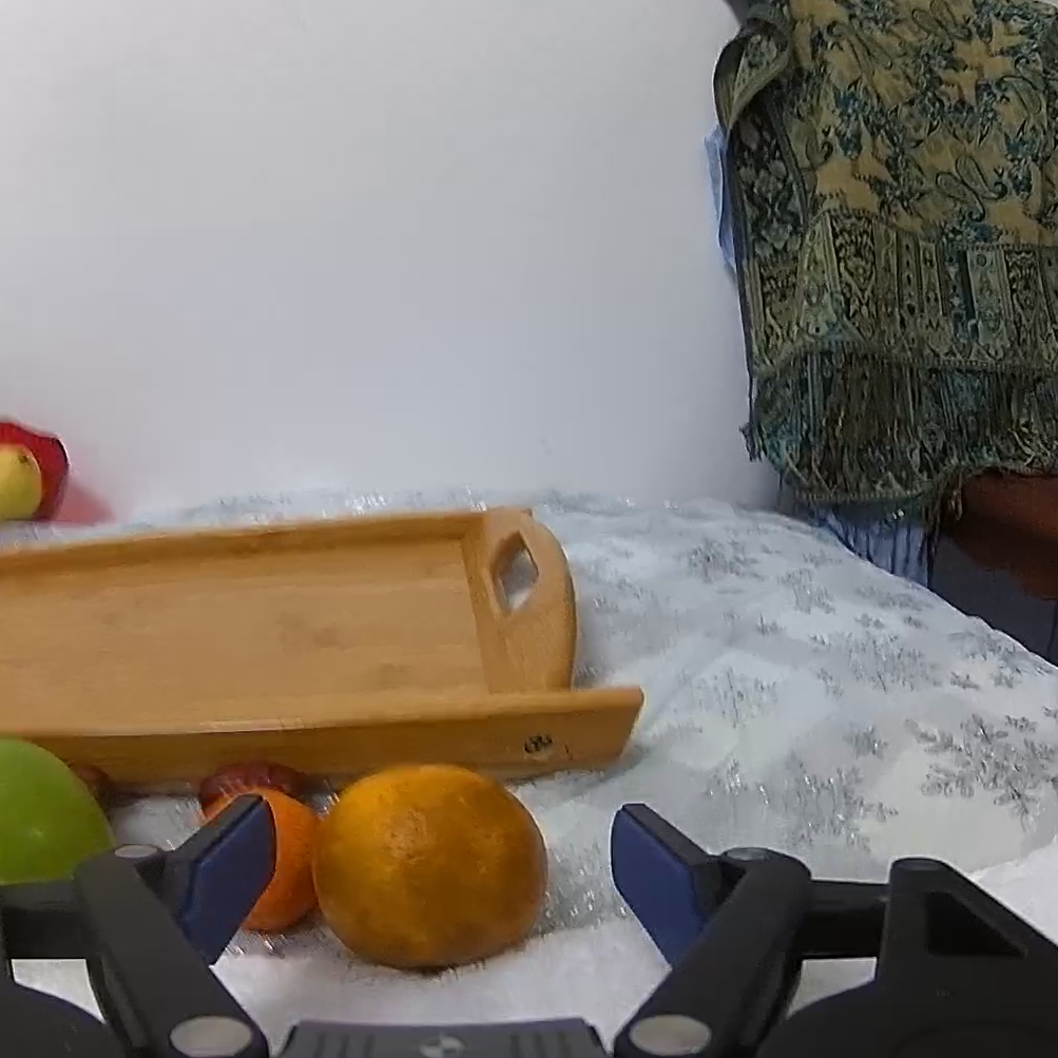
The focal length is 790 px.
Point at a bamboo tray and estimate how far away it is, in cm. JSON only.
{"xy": [315, 647], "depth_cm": 31.6}
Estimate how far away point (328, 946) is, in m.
0.17
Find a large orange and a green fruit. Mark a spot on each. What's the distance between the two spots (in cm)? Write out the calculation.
Large orange: at (433, 861), depth ≈ 14.8 cm
Green fruit: at (5, 804), depth ≈ 15.7 cm
Offset across the image ≈ 9.8 cm
Depth offset = 15.7 - 14.8 = 0.9 cm
Distance = √(offset across the image² + depth offset²) = √(9.8² + 0.9²) = 9.8 cm
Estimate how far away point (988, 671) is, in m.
0.29
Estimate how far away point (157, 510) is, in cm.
79.1
